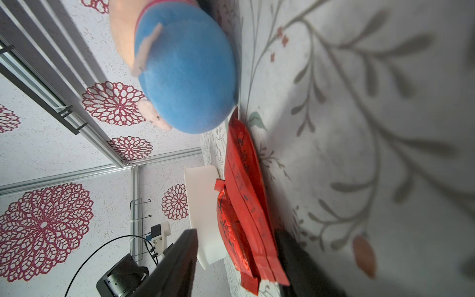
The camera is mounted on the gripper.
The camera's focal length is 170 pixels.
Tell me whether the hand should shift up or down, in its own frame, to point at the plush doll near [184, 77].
Up.

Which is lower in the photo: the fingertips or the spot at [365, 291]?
The spot at [365, 291].

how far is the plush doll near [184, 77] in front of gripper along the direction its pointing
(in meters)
0.041 meters.

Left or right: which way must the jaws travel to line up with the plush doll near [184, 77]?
Left.

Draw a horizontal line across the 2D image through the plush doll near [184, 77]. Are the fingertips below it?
Yes.

